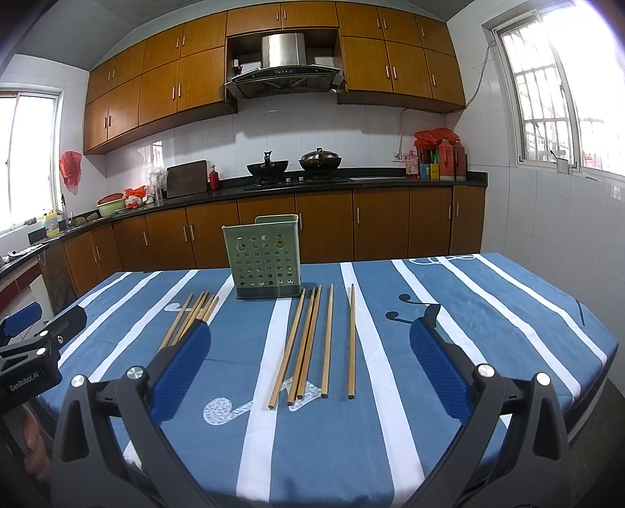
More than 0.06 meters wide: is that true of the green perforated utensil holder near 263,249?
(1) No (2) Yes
2
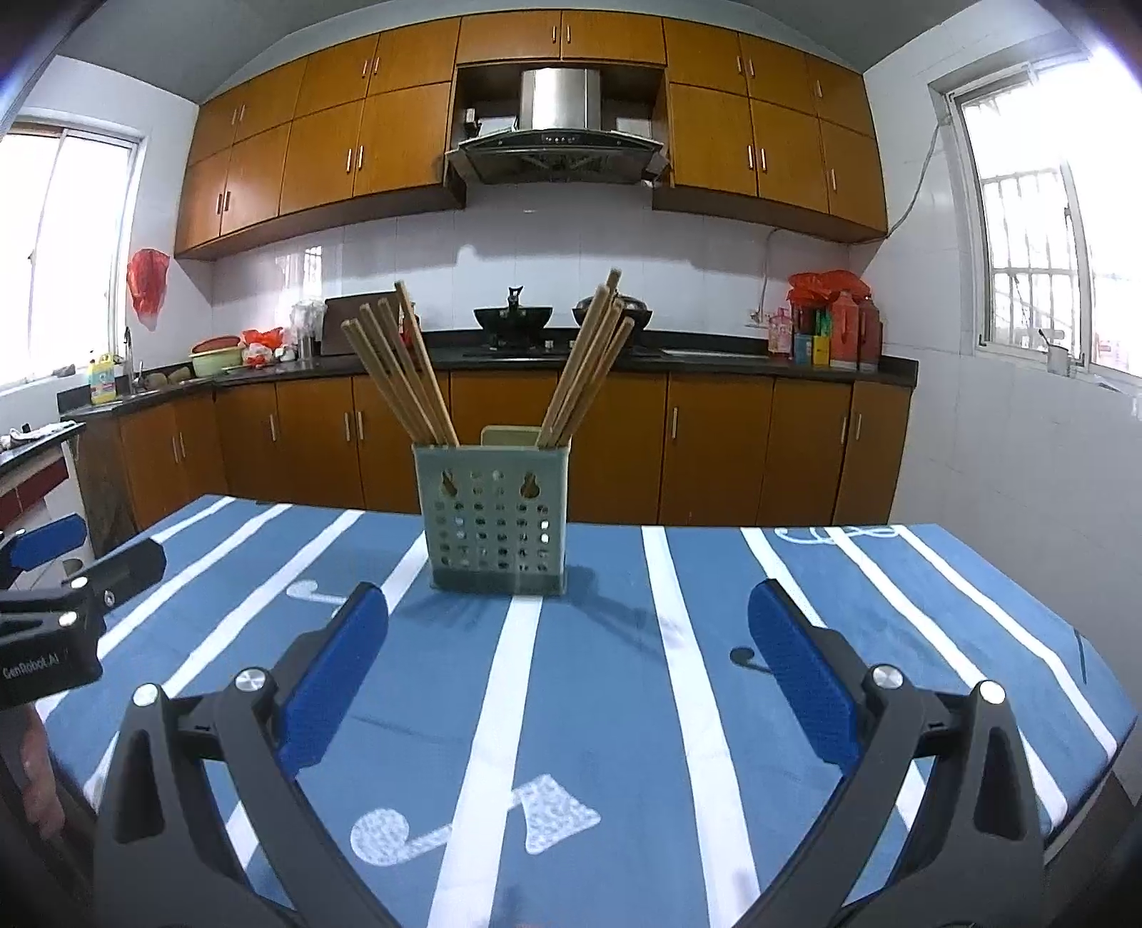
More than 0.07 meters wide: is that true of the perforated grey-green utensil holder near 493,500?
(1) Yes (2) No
1
